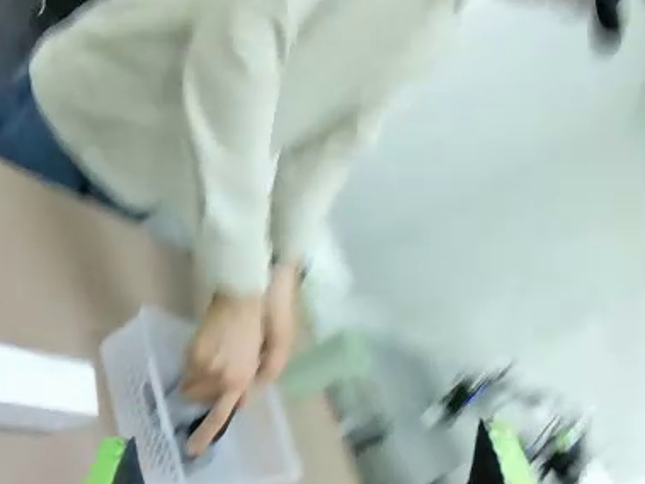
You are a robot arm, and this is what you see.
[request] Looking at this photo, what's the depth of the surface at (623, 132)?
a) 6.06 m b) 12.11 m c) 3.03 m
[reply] c
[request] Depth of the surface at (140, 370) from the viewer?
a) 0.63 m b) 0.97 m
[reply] a
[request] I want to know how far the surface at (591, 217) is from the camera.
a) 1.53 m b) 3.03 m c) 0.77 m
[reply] b
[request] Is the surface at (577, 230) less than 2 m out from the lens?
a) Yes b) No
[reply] b
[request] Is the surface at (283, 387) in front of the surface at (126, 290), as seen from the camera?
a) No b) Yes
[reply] a
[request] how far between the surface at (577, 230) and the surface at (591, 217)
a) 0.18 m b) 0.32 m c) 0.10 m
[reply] c
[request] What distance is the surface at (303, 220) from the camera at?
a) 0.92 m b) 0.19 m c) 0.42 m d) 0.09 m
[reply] a
